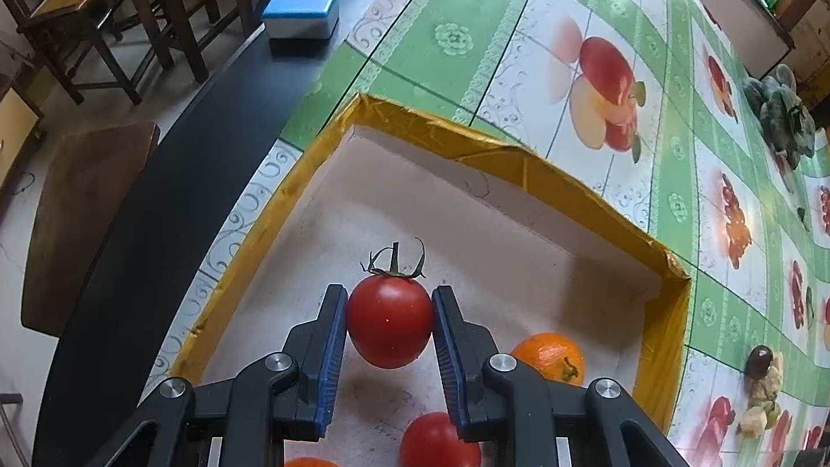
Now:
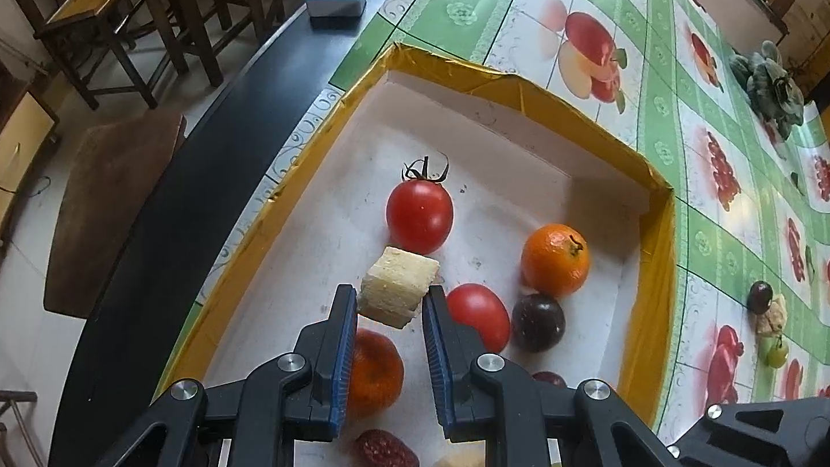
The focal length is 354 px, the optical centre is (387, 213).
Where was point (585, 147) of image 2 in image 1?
[596, 231]
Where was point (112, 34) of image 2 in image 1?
[94, 29]
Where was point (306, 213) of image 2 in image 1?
[248, 317]
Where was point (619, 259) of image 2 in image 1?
[617, 350]
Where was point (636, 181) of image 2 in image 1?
[650, 268]
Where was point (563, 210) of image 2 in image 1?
[561, 298]
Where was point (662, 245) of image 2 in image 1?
[669, 346]
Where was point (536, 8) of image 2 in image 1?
[547, 33]
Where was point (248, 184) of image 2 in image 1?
[187, 267]
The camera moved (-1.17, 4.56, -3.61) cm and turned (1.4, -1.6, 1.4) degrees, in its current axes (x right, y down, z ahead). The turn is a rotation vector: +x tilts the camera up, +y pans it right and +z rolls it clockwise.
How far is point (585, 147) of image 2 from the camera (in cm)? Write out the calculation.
In image 1: (596, 231)
Lens distortion: too large to triangulate
Estimated depth ≈ 17.2 cm
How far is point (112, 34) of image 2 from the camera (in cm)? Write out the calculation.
In image 1: (94, 29)
Lens distortion: too large to triangulate
Estimated depth ≈ 74.2 cm
